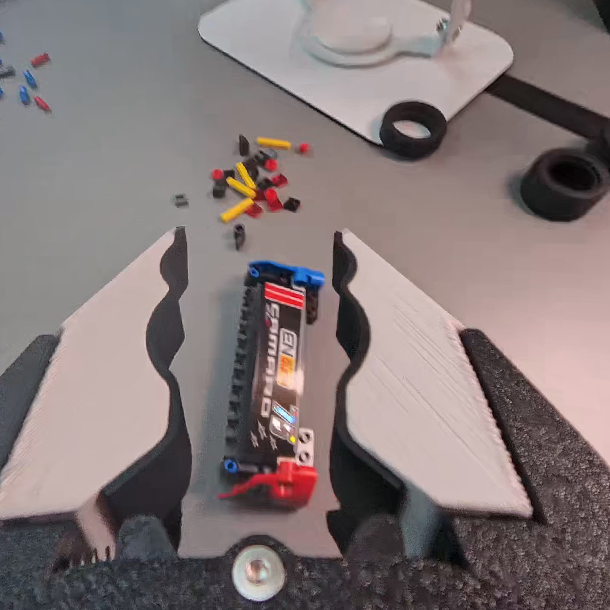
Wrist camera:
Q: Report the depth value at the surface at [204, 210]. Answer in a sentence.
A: From the lens, the surface at [204, 210] is about 284 mm away.
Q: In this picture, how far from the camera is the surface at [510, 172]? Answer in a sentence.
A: By my estimate, the surface at [510, 172] is 314 mm from the camera.
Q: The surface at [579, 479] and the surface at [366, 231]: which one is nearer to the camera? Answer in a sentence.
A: Checking the surface at [579, 479] against the surface at [366, 231], the one with less depth is the surface at [579, 479].
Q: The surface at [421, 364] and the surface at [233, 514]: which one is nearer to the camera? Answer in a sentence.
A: Comparing the surface at [421, 364] with the surface at [233, 514], the nearer to the camera is the surface at [421, 364].
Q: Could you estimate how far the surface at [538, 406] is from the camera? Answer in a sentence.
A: The surface at [538, 406] lies at roughly 82 mm from the camera.
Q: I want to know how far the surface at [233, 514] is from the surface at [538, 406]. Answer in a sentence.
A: From the surface at [233, 514] to the surface at [538, 406] it is 163 mm.
